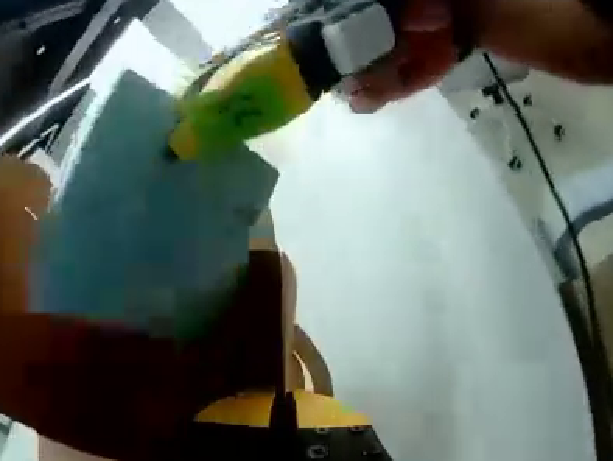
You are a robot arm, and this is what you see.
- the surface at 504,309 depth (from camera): 18.3 cm
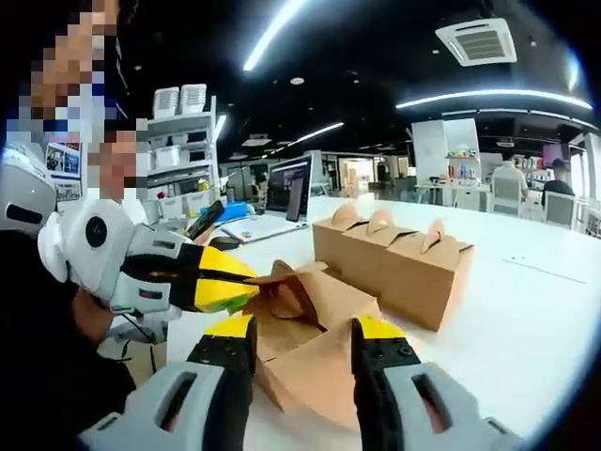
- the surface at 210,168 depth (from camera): 192.0 cm
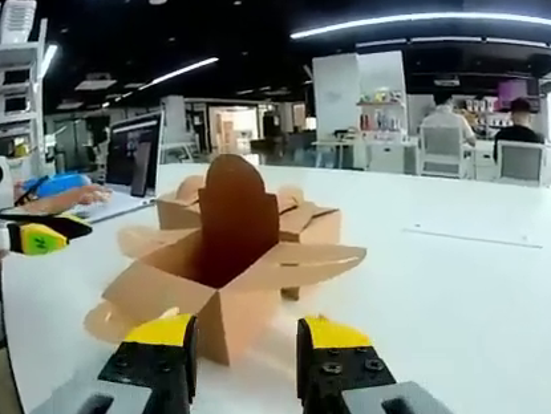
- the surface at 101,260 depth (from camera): 39.0 cm
